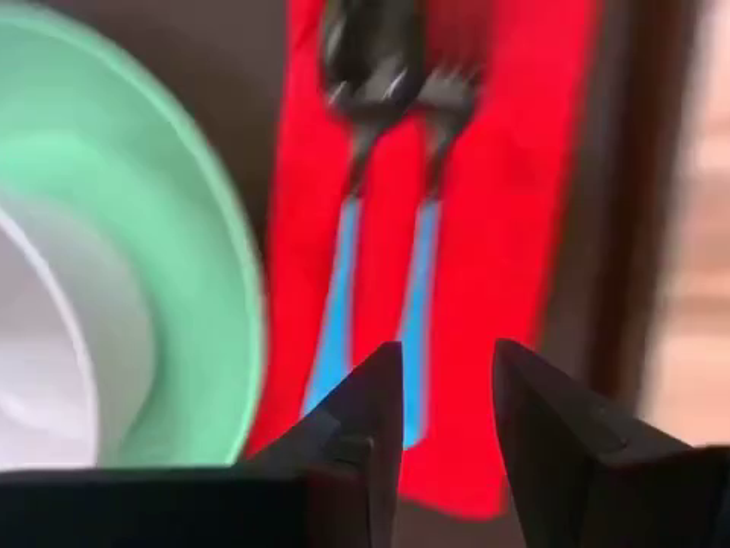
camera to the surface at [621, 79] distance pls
~0.18 metres

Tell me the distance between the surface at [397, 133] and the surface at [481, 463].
~0.15 metres

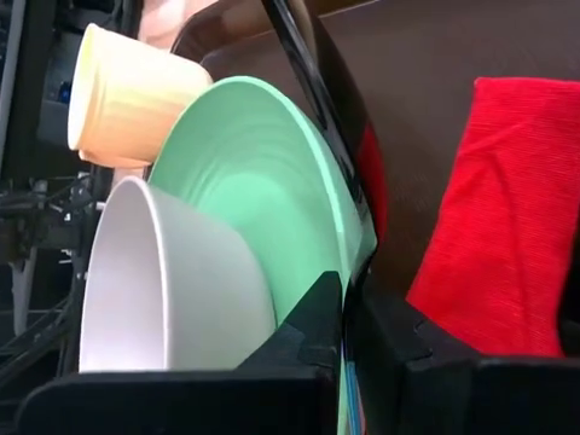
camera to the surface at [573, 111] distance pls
~0.10 metres

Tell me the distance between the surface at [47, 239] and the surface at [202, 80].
~0.43 metres

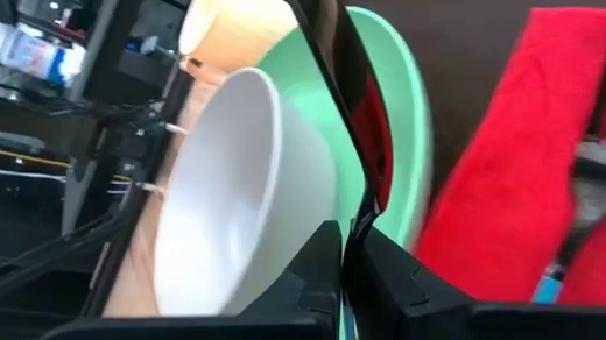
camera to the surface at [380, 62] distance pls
~0.21 metres

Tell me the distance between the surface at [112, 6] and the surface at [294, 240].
~0.83 metres

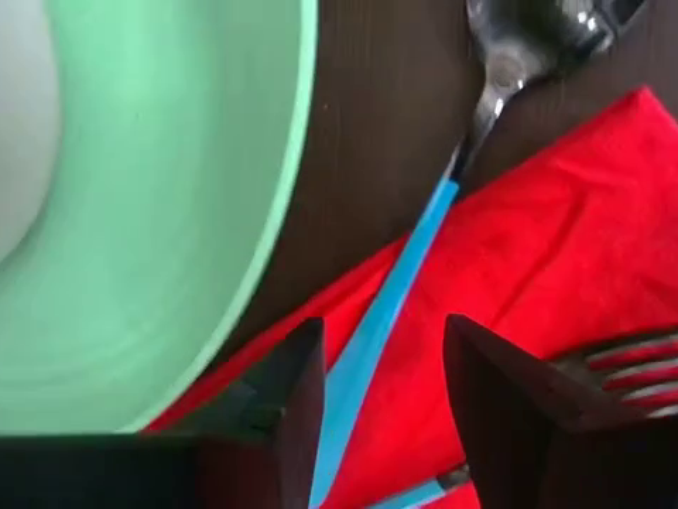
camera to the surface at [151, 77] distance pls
~0.14 metres

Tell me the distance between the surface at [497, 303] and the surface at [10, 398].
~0.15 metres

